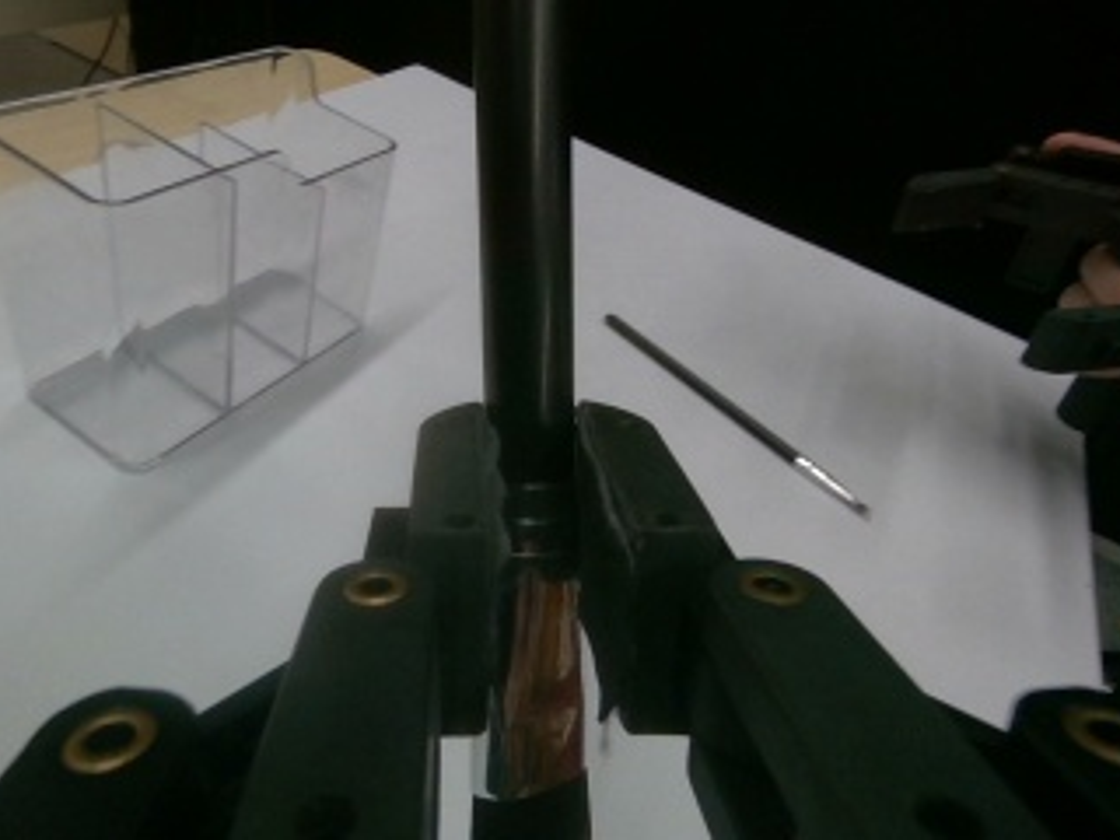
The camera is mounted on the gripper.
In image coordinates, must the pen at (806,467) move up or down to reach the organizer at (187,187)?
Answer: Up.
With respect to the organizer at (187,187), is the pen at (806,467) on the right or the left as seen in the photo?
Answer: Right.
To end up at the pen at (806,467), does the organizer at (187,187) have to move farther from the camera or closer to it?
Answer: Farther.
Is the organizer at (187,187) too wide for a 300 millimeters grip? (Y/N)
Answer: N.
